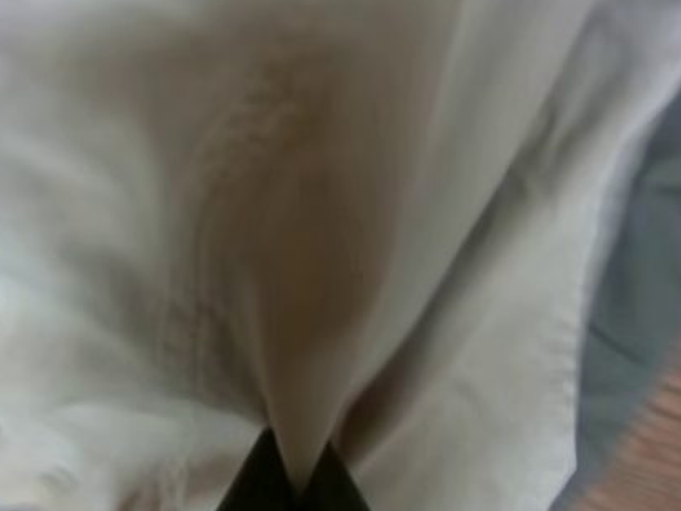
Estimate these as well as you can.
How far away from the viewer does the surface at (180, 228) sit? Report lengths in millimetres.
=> It's about 209 mm away.
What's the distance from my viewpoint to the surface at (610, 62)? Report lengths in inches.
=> I'd say 6.8 in.
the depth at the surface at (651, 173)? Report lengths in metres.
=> 0.186 m from the camera.
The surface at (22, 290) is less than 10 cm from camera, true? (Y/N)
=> N
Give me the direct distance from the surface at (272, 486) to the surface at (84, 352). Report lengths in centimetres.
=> Close to 19.0 cm.
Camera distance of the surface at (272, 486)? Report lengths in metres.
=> I'd estimate 0.071 m.
